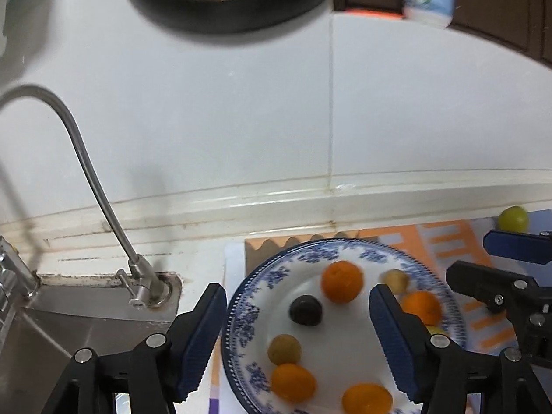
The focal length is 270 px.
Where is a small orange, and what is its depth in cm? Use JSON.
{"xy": [343, 280], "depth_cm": 23.5}
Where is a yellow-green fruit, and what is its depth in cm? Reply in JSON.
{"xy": [284, 347], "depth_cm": 19.3}
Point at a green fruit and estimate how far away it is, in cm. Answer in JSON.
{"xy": [513, 219], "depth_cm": 27.6}
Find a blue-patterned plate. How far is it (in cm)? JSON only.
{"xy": [343, 353], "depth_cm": 20.8}
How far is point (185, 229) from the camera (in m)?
0.321
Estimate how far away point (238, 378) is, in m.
0.181
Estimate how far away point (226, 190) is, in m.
0.310
